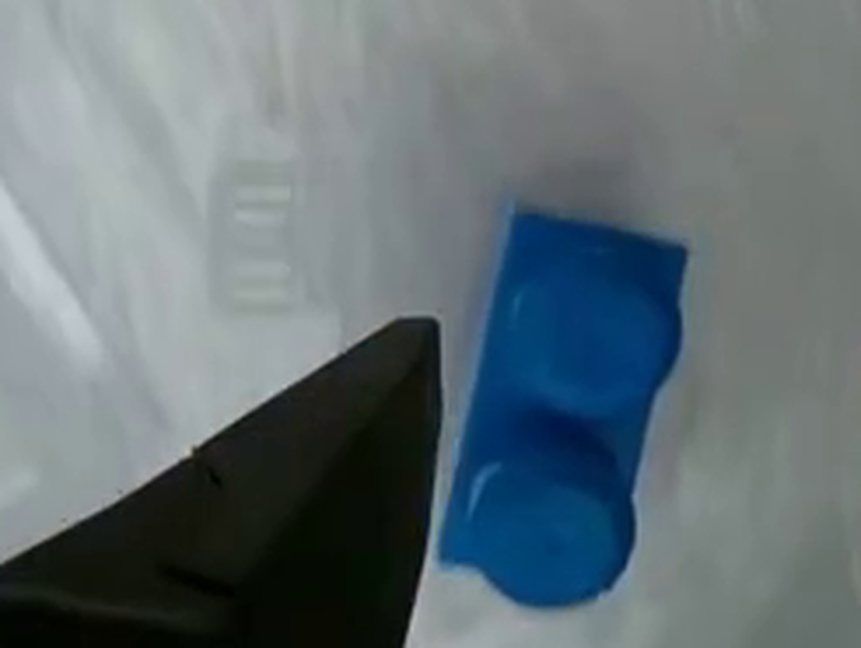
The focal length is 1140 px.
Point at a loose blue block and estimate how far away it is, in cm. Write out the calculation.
Pixel: (561, 404)
Edge pixels: (523, 605), (605, 225)
Size in the image = √((605 − 523)² + (605 − 225)²) = 389 px
Actual size ≈ 6.4 cm
Depth = focal length × actual size / size in the image = 1140 × 6.4 / 389 = 18.8 cm
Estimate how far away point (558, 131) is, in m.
0.232
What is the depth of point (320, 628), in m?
0.073
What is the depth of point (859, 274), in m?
0.239
